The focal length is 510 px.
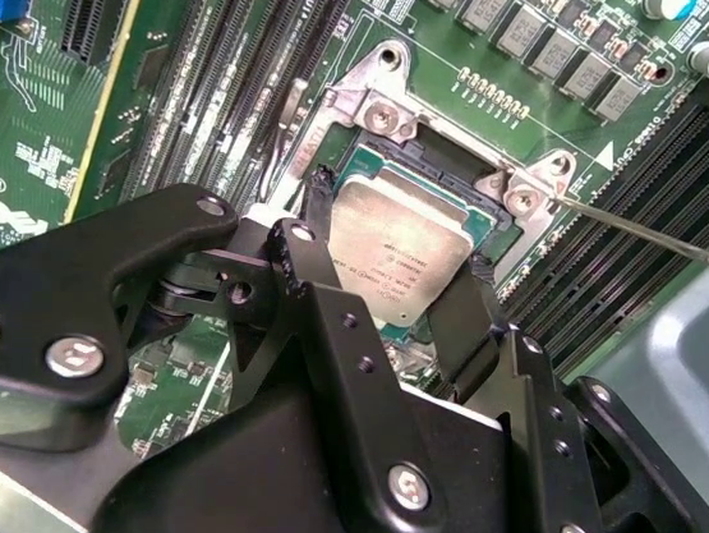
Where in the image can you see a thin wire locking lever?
[666, 238]

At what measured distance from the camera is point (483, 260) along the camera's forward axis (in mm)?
150

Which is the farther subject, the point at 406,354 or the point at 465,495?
the point at 406,354

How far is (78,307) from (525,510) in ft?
0.229

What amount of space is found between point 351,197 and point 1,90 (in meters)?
0.098

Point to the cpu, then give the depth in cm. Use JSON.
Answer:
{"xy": [404, 252], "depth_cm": 14.4}

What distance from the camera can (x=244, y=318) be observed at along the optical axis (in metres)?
0.111

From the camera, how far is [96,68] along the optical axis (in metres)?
0.131

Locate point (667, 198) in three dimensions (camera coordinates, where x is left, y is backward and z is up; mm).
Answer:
(-90, -144, 20)

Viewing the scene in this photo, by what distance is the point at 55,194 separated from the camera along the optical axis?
0.151 meters

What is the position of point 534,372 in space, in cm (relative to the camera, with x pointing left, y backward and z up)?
(-3.8, -10.7, -2.3)

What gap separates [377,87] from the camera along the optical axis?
130 millimetres

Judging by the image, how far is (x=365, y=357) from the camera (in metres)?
0.081

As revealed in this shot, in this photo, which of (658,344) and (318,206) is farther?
(658,344)

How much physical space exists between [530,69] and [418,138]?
0.107 ft

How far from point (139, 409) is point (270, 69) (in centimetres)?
14.3

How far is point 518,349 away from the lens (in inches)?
4.50

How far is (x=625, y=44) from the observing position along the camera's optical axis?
12.4cm

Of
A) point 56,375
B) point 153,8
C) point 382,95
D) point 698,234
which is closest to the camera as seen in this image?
point 56,375
